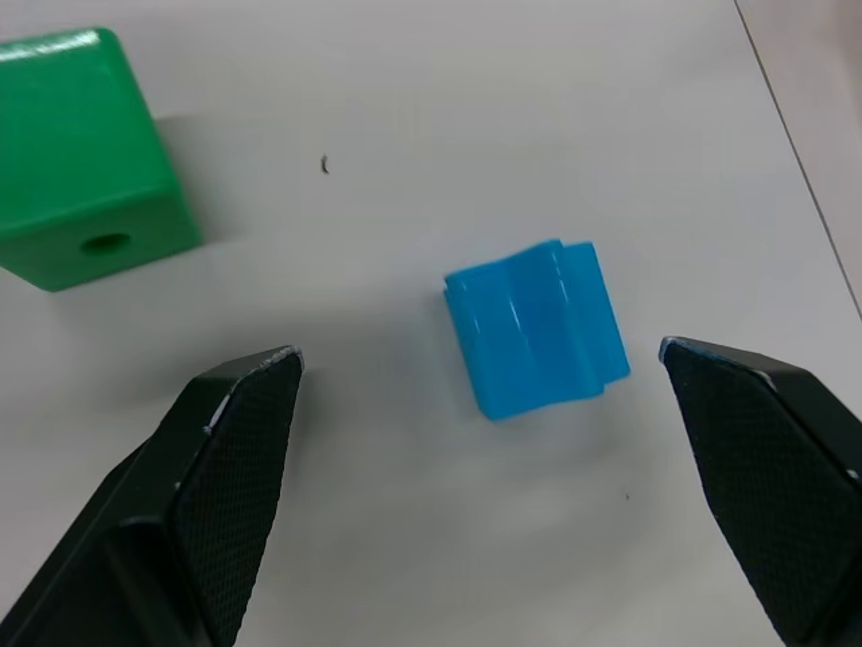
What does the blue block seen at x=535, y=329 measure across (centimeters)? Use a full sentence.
The estimated width of the blue block seen at x=535, y=329 is 3.2 centimeters.
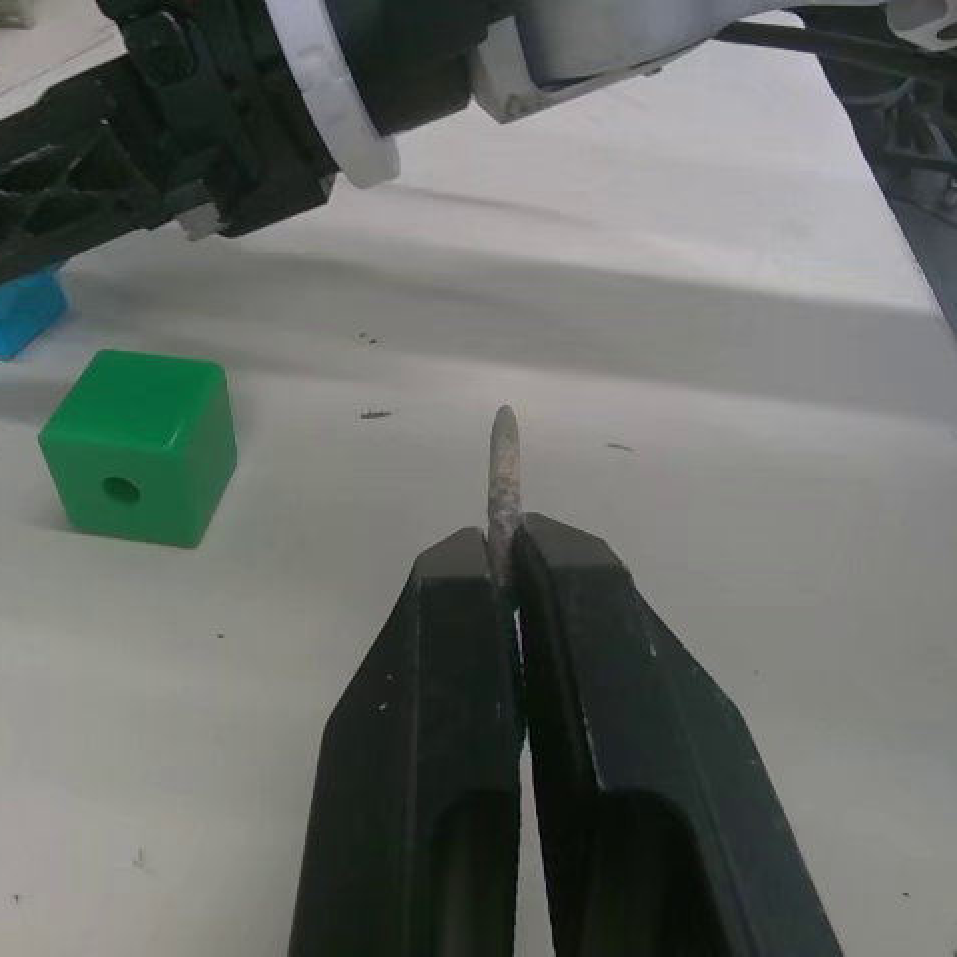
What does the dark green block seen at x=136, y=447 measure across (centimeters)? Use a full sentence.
The estimated width of the dark green block seen at x=136, y=447 is 4.2 centimeters.
